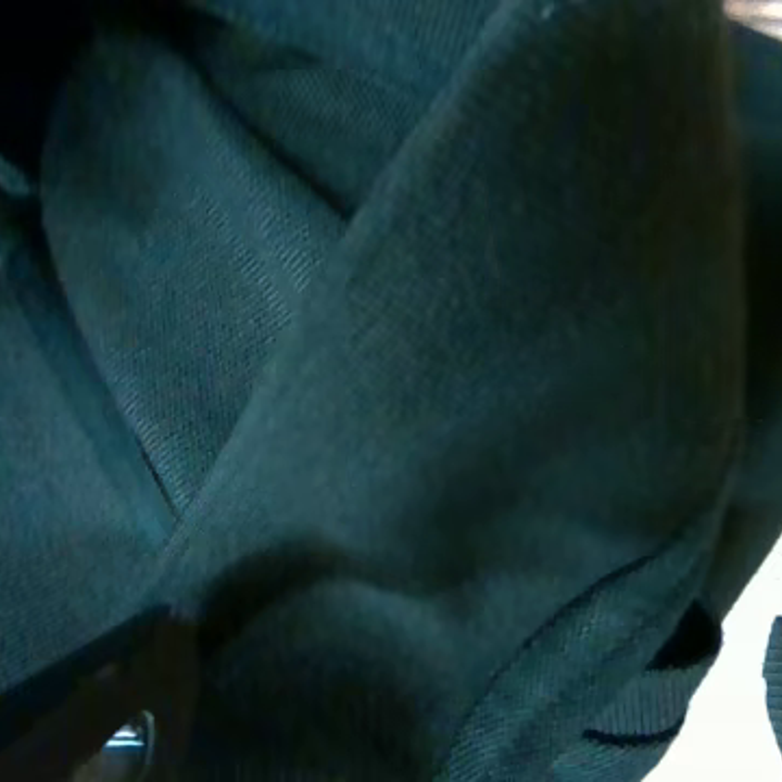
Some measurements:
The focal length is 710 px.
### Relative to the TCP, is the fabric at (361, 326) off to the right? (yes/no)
no

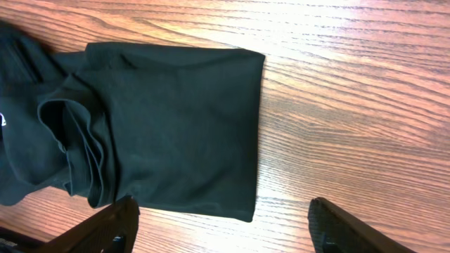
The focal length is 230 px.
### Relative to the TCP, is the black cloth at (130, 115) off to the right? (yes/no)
no

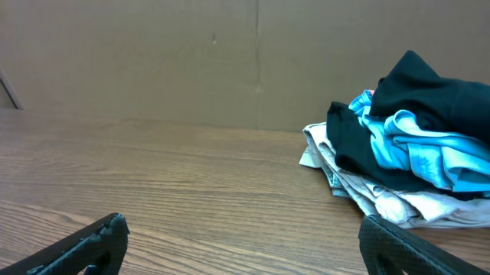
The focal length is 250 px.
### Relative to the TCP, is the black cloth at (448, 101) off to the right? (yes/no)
yes

